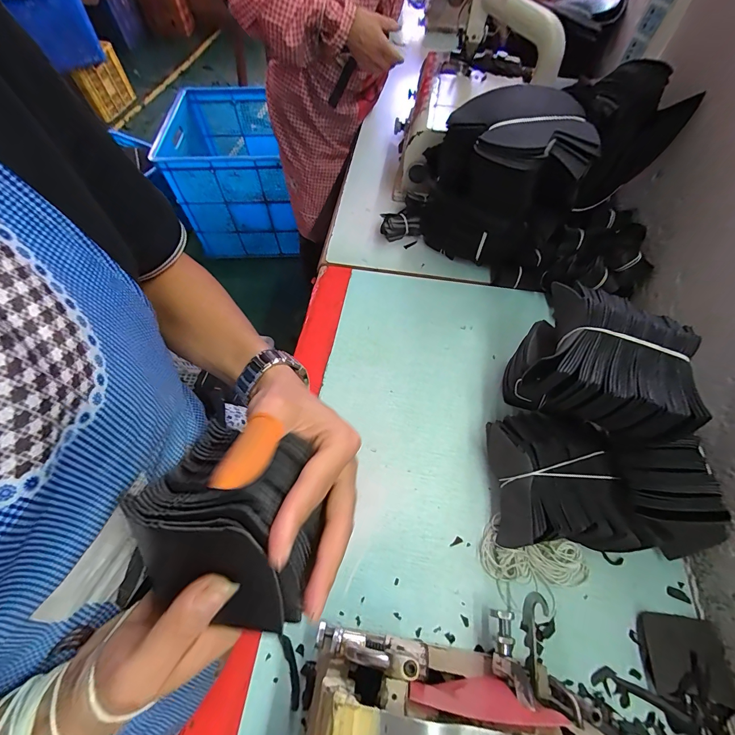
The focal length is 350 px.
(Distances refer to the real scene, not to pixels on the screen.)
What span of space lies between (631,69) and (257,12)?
696 millimetres

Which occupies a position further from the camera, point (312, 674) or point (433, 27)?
point (433, 27)

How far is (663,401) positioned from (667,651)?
293mm

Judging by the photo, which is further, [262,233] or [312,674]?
[262,233]

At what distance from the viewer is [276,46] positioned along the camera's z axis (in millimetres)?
718

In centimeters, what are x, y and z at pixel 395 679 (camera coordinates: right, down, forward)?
(2.1, 24.1, 26.7)

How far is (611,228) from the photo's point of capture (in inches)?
24.85

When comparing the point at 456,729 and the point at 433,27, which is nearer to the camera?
the point at 456,729

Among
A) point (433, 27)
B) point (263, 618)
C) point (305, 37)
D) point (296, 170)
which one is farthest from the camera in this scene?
point (433, 27)

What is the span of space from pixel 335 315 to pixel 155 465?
1.315 ft

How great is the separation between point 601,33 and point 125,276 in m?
1.160

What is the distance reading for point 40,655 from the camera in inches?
7.92

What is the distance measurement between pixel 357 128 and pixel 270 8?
12.18 inches

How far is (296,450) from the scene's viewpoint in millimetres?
210

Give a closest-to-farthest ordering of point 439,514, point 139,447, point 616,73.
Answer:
point 139,447, point 439,514, point 616,73

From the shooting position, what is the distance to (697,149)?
1.724 feet

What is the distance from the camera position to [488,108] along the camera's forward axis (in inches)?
20.93

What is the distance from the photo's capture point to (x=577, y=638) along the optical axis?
386 mm

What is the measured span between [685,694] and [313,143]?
1186 millimetres

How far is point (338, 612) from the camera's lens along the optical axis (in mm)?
384

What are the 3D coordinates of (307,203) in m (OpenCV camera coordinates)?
(-0.182, -0.493, 1.038)

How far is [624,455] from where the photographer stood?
1.273 ft

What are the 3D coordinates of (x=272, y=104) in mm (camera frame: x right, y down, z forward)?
(-249, -694, 910)
